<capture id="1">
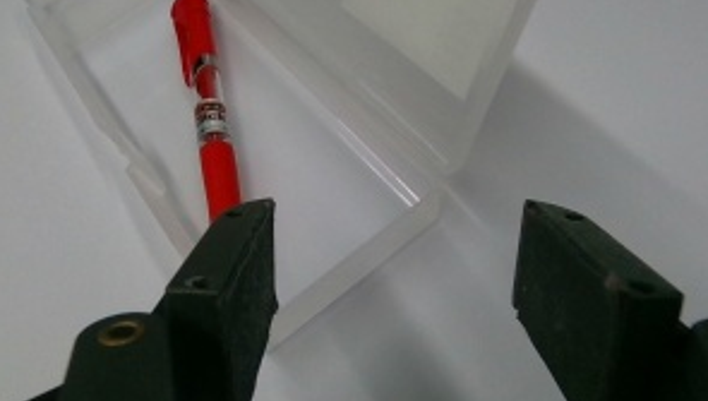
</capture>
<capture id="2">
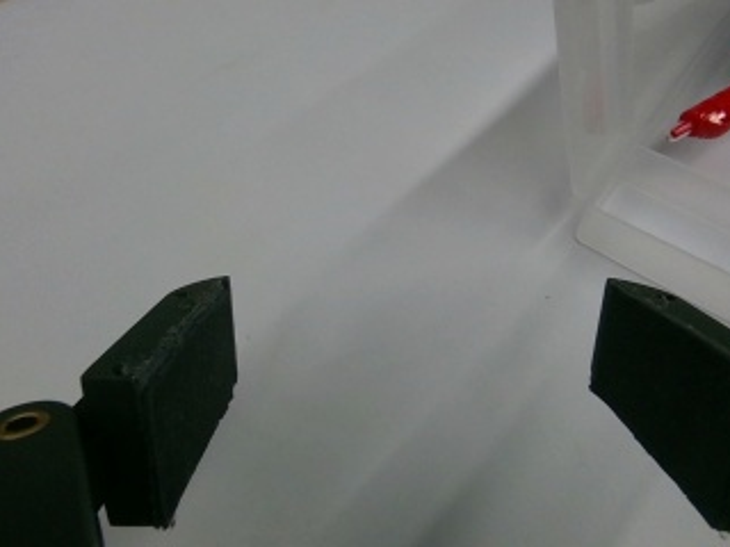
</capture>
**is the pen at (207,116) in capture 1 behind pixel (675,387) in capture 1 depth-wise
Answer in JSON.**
{"value": true}

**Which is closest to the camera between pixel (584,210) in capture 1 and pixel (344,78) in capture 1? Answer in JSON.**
{"value": "pixel (584,210) in capture 1"}

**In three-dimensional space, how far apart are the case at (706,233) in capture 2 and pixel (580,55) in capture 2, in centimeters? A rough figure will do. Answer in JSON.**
{"value_cm": 10}

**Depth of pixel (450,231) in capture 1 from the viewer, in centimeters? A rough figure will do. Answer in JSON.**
{"value_cm": 16}

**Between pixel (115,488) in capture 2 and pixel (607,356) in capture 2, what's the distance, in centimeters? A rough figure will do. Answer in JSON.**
{"value_cm": 9}

